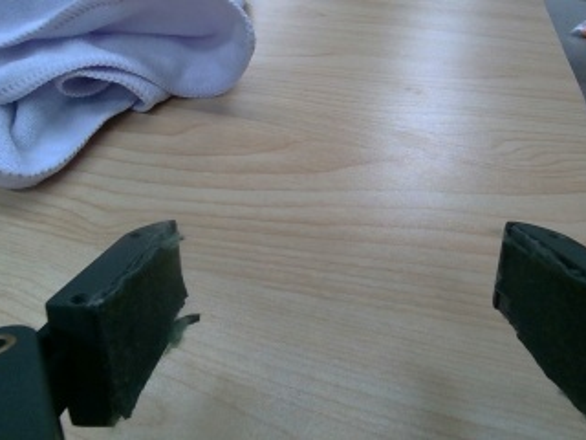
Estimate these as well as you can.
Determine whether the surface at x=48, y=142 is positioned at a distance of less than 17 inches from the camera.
yes
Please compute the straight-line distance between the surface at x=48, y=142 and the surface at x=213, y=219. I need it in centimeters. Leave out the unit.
10.2
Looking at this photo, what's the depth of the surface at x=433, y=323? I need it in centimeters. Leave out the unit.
14.8
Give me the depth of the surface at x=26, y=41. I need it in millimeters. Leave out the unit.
210
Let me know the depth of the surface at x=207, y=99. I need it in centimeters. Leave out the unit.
24.6
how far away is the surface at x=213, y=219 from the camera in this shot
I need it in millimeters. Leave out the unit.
184
